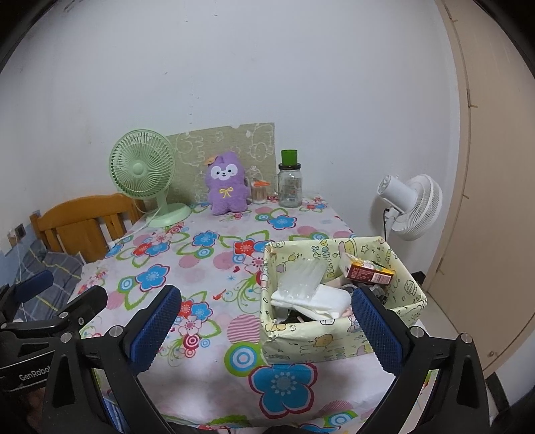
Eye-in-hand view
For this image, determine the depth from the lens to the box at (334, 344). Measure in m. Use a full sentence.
Along the camera's viewing axis, the box at (334, 344) is 0.188 metres out.
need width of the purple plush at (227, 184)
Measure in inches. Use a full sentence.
Measured across, the purple plush at (227, 184) comes to 5.2 inches.
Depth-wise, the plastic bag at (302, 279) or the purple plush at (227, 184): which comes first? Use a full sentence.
In this photo, of the plastic bag at (302, 279) and the purple plush at (227, 184), the one closer to the camera is the plastic bag.
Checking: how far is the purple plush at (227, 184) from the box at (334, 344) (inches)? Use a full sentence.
The vector from the purple plush at (227, 184) to the box at (334, 344) has a length of 22.5 inches.
